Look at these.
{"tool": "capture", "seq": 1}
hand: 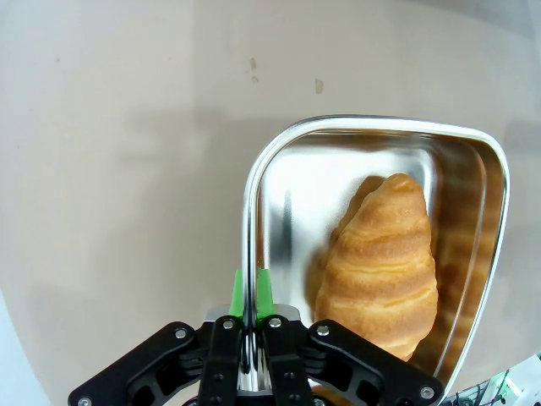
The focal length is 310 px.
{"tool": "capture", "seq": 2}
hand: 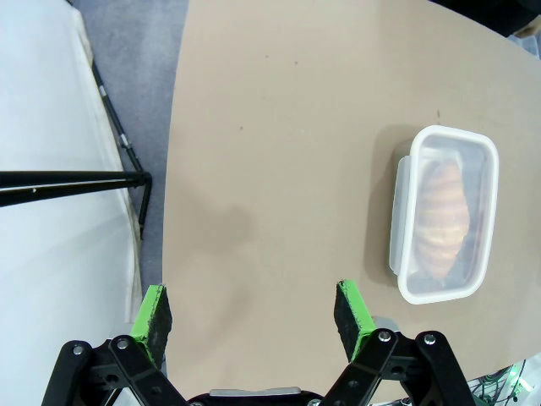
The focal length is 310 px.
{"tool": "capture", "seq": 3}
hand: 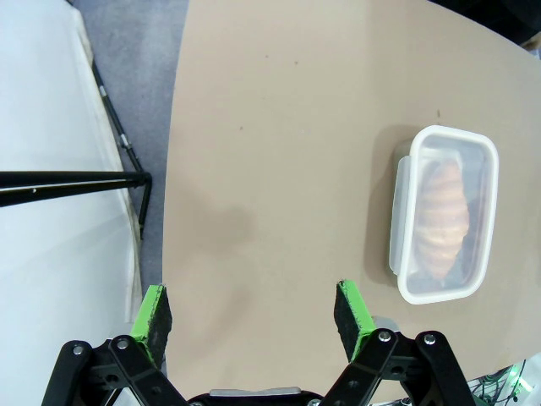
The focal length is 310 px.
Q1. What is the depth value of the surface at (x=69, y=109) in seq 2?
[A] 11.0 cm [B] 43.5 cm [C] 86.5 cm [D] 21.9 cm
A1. [C]

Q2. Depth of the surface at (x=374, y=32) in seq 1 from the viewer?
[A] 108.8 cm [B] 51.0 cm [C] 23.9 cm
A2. [C]

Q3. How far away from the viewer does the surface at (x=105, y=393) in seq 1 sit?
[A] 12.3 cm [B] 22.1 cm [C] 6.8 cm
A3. [C]

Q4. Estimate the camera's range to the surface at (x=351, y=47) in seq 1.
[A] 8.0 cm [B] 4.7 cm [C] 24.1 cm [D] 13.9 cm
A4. [C]

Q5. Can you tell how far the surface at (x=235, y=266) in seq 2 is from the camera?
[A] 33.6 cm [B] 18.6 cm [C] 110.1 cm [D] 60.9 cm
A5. [A]

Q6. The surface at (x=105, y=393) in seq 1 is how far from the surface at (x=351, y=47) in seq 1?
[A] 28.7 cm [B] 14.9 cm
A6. [A]

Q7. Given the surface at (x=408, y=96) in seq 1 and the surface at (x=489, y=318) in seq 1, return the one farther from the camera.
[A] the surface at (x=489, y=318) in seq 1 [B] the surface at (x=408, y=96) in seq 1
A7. [A]

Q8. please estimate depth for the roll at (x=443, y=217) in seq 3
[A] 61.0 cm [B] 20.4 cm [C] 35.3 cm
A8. [C]

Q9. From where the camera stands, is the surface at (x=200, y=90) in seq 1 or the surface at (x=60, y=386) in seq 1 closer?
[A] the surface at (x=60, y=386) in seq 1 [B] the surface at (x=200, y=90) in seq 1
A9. [B]

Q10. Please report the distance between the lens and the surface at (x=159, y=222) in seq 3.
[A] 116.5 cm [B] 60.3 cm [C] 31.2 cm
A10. [A]

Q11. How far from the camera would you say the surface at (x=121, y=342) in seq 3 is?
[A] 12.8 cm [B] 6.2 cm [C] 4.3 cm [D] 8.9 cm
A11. [D]

